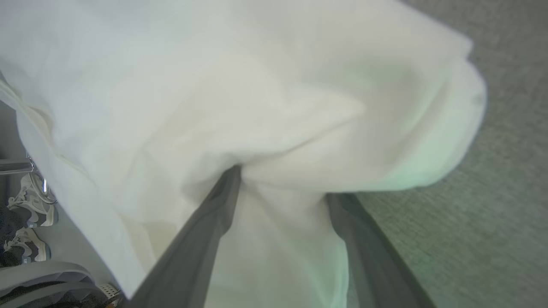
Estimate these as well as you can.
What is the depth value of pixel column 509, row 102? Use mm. 63 millimeters
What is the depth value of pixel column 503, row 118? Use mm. 65 millimeters
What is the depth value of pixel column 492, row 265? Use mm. 73 millimeters
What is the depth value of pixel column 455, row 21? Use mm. 66 millimeters
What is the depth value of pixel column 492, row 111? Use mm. 65 millimeters
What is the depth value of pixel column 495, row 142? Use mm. 67 millimeters
